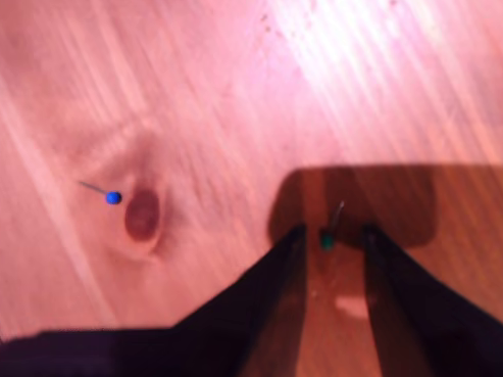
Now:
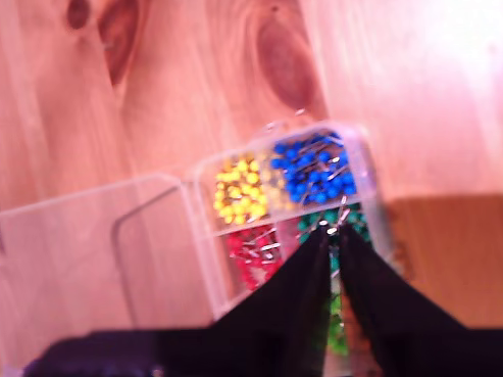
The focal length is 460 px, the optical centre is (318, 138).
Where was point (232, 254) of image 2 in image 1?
out of view
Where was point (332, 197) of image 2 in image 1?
out of view
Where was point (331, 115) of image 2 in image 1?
out of view
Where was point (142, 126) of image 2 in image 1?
out of view
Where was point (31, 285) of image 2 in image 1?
out of view
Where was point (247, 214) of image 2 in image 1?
out of view
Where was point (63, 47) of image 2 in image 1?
out of view
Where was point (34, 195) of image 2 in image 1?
out of view
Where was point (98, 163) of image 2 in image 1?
out of view
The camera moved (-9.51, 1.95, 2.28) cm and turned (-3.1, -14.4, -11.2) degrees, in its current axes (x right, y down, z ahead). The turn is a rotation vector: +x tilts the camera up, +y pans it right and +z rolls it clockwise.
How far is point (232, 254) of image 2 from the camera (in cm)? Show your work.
Same point in image 1: out of view, so can't triangulate
Depth ≈ 16.7 cm
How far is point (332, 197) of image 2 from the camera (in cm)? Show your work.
Same point in image 1: out of view, so can't triangulate
Depth ≈ 15.3 cm
